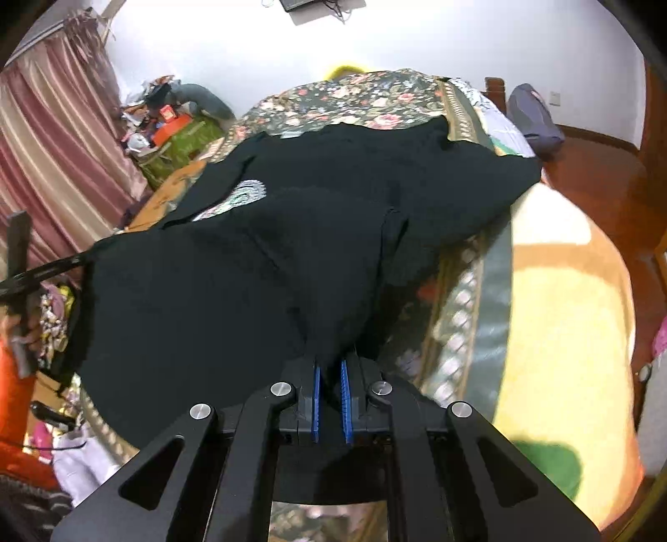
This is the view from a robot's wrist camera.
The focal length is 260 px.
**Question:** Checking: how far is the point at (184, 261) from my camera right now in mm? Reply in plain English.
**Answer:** I'd estimate 183 mm.

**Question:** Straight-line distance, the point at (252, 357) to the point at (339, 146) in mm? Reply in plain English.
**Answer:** About 257 mm apart.

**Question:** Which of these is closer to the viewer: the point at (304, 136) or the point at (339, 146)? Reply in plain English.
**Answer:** The point at (339, 146) is closer.

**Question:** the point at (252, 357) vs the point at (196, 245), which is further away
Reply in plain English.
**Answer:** That would be the point at (196, 245).

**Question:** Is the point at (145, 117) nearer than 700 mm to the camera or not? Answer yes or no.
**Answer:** No.

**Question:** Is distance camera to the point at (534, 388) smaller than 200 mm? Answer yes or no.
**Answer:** Yes.

